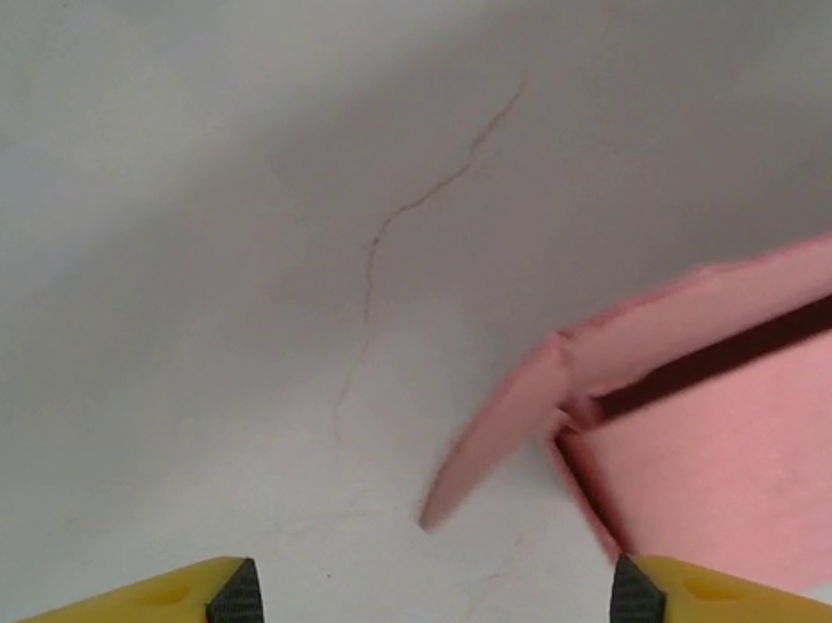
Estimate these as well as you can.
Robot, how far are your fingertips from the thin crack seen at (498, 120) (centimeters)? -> 17.2 centimetres
